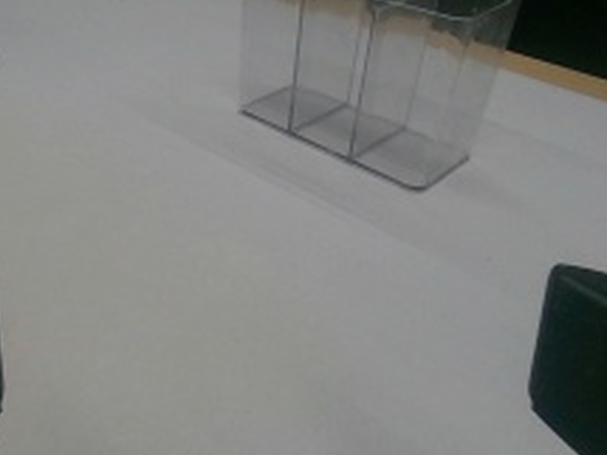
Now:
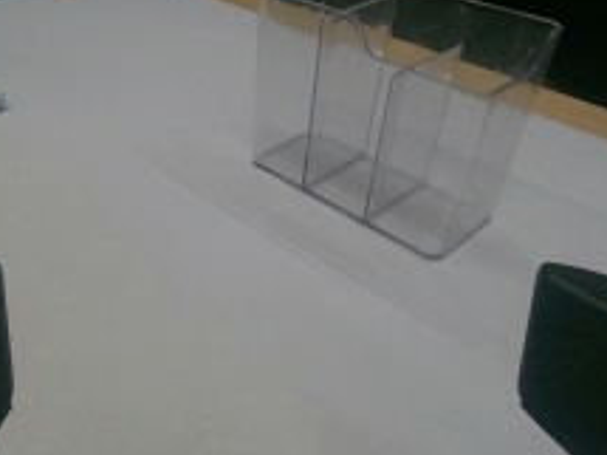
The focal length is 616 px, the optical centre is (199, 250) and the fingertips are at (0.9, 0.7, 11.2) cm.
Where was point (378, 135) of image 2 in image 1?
[359, 86]
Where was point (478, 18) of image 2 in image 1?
out of view
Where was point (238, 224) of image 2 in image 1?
[228, 166]
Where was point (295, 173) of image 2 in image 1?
[281, 120]
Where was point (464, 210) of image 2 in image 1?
[444, 149]
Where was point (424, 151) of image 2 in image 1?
[404, 100]
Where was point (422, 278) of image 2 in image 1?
[408, 208]
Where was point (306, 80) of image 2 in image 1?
[289, 41]
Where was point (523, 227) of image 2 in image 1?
[500, 164]
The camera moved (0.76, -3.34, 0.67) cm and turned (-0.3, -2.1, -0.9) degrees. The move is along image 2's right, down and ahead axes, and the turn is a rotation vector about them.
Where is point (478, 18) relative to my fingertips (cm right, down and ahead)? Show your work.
Match in image 1: out of view, so can't triangulate
Depth by eye ≈ 28.6 cm
Right of the camera ≈ 13.1 cm
Down from the camera ≈ -10.9 cm
Offset = (right, down, depth) − fingertips = (13.1, -10.9, 28.6) − (0.9, 0.7, 11.2) = (12.2, -11.6, 17.4) cm
Would the fingertips close on that exact spot? no
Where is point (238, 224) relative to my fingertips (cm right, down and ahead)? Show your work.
Match in image 1: (228, 166)
Lens distortion: small
Without the rotation = (228, 166) rotated by (0.3, 2.1, 0.9) degrees = (252, 163)
Parallax in y = 163 − 224 = -61 px
Pixels from centre = 163 − 250 = -87 px
Depth = (focal length × move down − pixels from centre × move ahead) / parallax = (616 × (-3.34) − (-87) × 0.67) / (-61) = (-2057.44 − (-58.29)) / (-61) = -1999.15 / (-61) = 32.8 cm
Right of the camera = (x − centre x) × depth / focal length = (238 − 199) × 32.8 / 616 = 2.1 cm
Down from the camera = (y − centre y) × depth / focal length = (224 − 250) × 32.8 / 616 = -1.4 cm
Offset = (right, down, depth) − fingertips = (2.1, -1.4, 32.8) − (0.9, 0.7, 11.2) = (1.2, -2.1, 21.6) cm
Would the fingertips close on that exact spot? no
